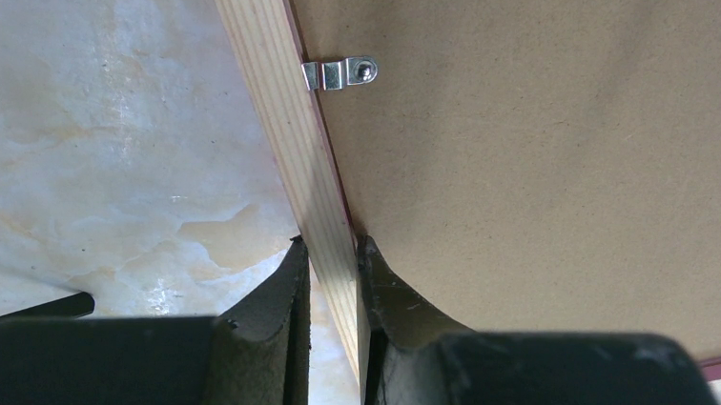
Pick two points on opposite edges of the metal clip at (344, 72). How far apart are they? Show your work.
Real span ≈ 2.2 cm
Edge pixels: (304, 78), (377, 69)
Span in pixels = √((377 - 304)² + (78 - 69)²) = 74 px
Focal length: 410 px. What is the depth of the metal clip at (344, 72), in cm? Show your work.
Distance = focal length · real span / span in pixels = 410 · 2.2 / 74 = 12.2 cm
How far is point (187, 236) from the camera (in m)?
0.153
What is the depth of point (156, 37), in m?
0.113
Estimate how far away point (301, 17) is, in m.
0.113
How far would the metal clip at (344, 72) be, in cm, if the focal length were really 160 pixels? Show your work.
Distance = focal length · real span / span in pixels = 160 · 2.2 / 74 = 4.8 cm
